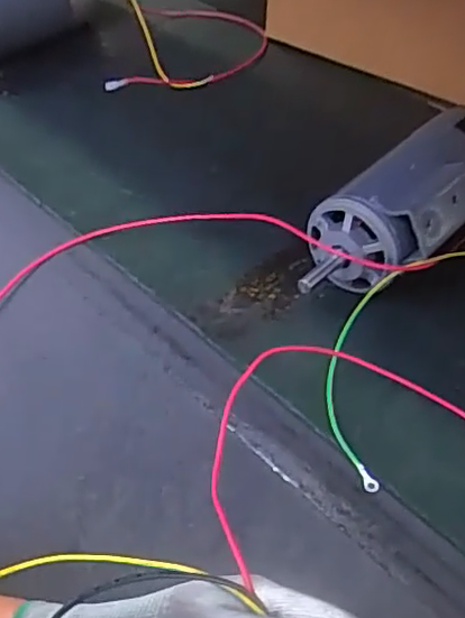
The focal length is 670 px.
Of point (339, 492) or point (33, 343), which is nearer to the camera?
point (339, 492)

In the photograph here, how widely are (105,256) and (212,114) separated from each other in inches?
11.60

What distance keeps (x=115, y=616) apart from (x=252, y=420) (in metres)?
0.213

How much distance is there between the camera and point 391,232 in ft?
1.710

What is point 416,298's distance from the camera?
55.5 cm

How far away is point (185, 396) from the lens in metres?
0.478

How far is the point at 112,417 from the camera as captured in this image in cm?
46.9

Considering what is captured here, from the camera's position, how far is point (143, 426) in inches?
18.15

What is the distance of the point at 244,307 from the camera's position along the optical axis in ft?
1.811

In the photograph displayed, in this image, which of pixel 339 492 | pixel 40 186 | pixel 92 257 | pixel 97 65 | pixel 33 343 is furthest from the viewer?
pixel 97 65

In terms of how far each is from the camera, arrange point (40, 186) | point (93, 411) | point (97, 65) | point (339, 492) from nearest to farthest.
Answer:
point (339, 492), point (93, 411), point (40, 186), point (97, 65)

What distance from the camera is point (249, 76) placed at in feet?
2.758

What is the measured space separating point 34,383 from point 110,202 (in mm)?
232

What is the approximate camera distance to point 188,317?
53.7cm

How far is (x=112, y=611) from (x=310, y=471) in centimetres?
19.6

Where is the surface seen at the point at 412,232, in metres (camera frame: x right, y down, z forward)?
(0.132, -0.054, 0.516)

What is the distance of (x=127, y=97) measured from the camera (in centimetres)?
80.8

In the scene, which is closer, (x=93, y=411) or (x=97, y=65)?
(x=93, y=411)

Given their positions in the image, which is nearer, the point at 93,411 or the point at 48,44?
the point at 93,411

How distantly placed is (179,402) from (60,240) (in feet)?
0.720

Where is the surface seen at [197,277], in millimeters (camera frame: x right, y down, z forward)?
(-31, -25, 579)

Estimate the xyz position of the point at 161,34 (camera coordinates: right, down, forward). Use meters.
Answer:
(-0.095, -0.351, 0.924)

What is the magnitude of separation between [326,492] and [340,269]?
192 millimetres
